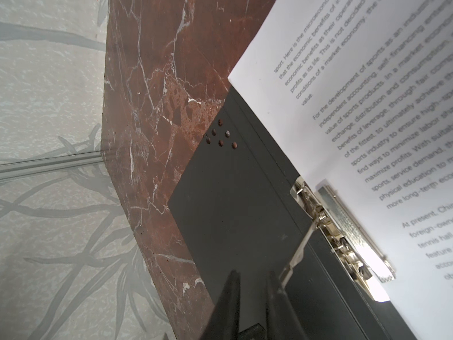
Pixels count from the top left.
hey, quick one: which side does the shiny knurled metal clip at pixel (361,258) need to scoot toward to be centred horizontally in the picture? -> left
For the gripper to distance itself from the metal clip lever at pixel (286,273), does it need to move left or right? -> left
Quick check: if the gripper pushes 2 inches straight ahead, do the fingertips stop short of the metal clip lever at pixel (286,273)? -> yes
